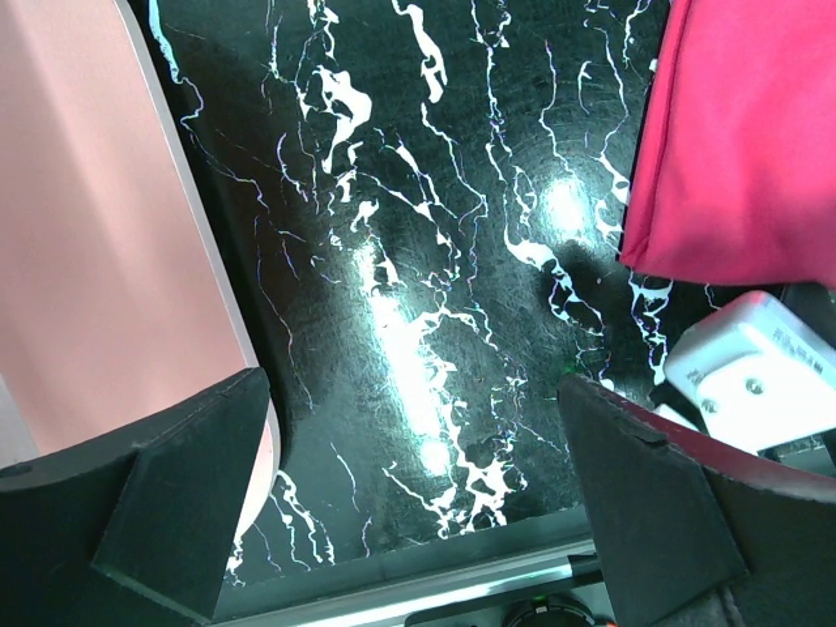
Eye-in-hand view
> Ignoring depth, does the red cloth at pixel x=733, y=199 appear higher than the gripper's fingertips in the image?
Yes.
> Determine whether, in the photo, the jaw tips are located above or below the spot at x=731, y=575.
Above.
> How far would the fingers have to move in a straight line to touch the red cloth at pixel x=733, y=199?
Roughly 22.2 cm.
